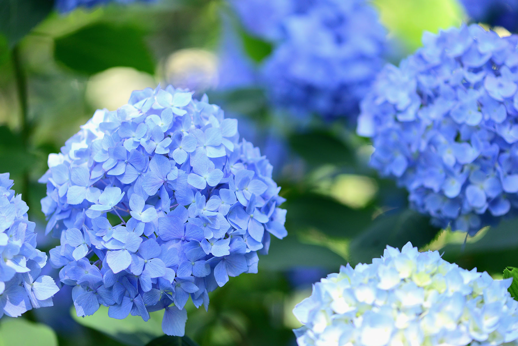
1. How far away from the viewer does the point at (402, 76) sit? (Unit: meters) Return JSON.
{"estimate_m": 0.593}
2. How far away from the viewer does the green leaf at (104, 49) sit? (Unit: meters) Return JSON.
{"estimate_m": 0.733}
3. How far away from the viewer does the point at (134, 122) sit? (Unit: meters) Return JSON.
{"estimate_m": 0.501}
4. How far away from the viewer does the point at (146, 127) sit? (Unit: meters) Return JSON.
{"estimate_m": 0.496}
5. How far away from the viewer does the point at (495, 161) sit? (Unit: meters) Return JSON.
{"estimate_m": 0.551}
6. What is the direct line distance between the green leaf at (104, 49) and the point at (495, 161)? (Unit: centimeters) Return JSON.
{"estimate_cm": 41.6}
